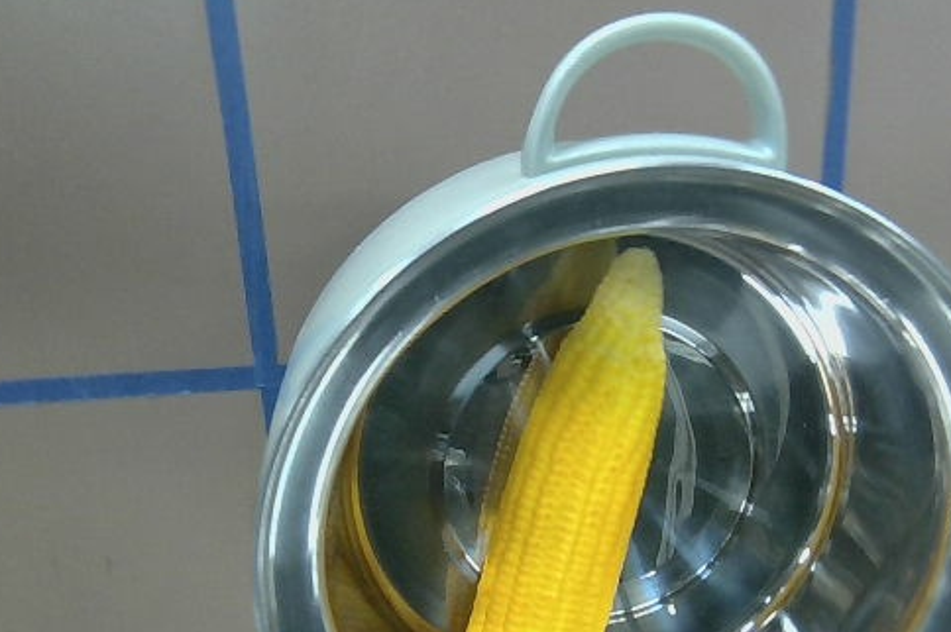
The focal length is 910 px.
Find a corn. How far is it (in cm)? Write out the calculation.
Position in the image: (560, 532)
Opposite edges: (510, 476), (637, 509)
Span in pixels = sqrt((637 - 510)^2 + (509 - 476)^2) = 131 px
True span: about 4.5 cm
Distance from the camera = focal length * true span / span in pixels = 910 * 4.5 / 131 = 31.3 cm
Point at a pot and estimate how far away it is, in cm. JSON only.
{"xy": [814, 597], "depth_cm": 34.2}
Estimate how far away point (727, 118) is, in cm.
35.6
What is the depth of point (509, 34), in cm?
33.6
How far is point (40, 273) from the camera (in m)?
0.337
